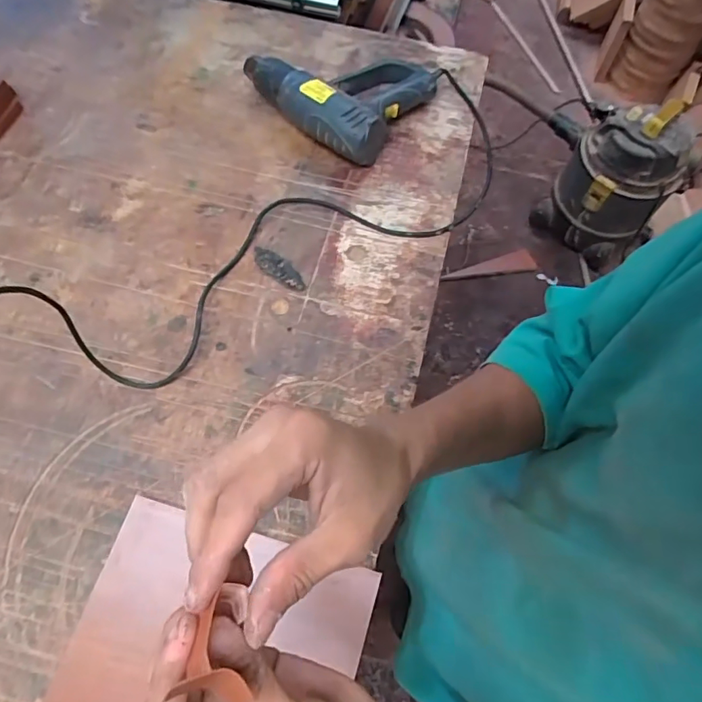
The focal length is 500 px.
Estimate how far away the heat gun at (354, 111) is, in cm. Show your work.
Endpoints: (243, 67), (441, 75)
Physical span ≈ 31.0 cm
Span in the image = sqrt((441 - 243)^2 + (75 - 67)^2) = 198 px
Depth = focal length * physical span / span in the image = 500 * 31.0 / 198 = 78.3 cm
